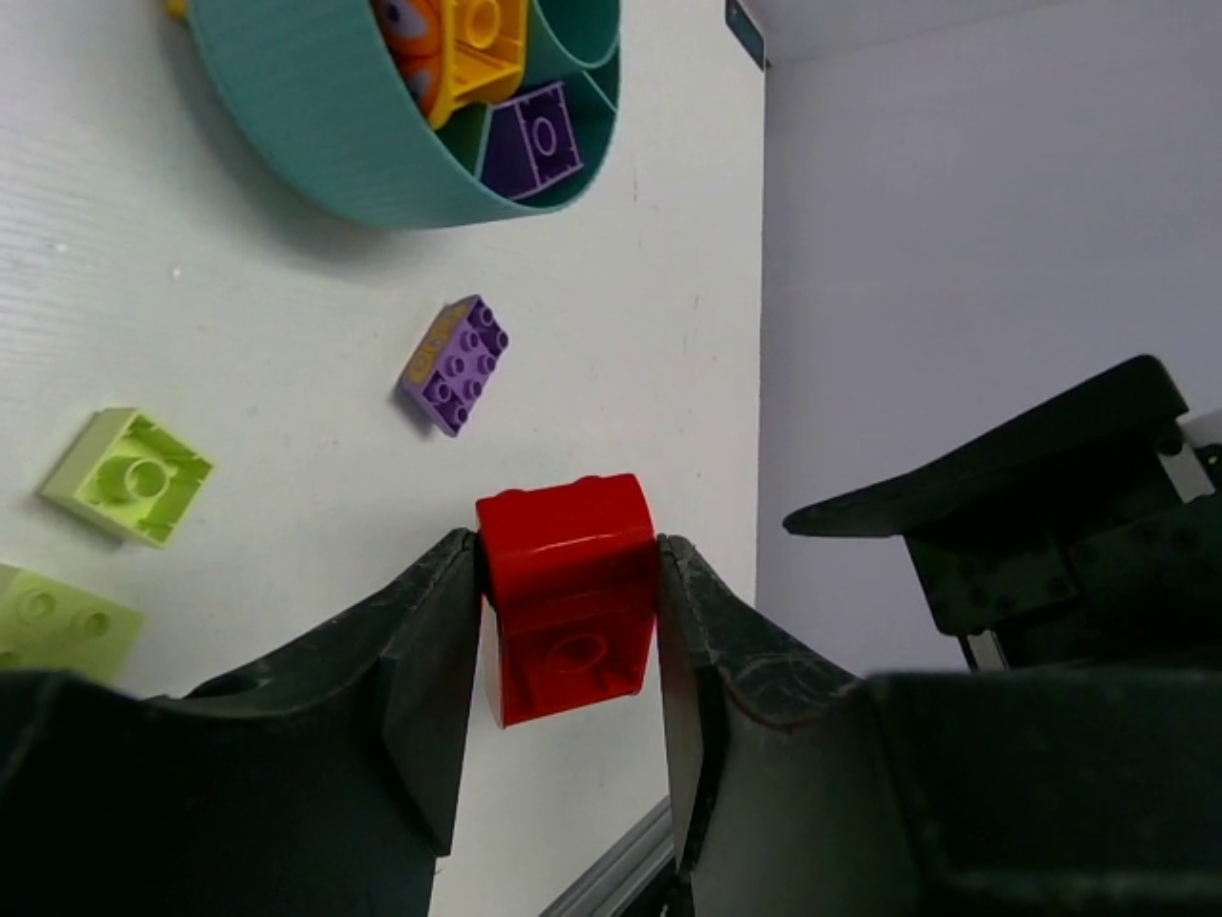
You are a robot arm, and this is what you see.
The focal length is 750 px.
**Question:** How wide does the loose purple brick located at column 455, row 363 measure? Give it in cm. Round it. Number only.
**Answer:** 4

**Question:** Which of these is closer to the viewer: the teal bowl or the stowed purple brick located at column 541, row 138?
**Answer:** teal bowl

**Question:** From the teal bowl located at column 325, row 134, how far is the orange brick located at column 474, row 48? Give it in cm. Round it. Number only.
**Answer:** 6

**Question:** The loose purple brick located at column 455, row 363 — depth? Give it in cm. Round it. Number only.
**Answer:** 34

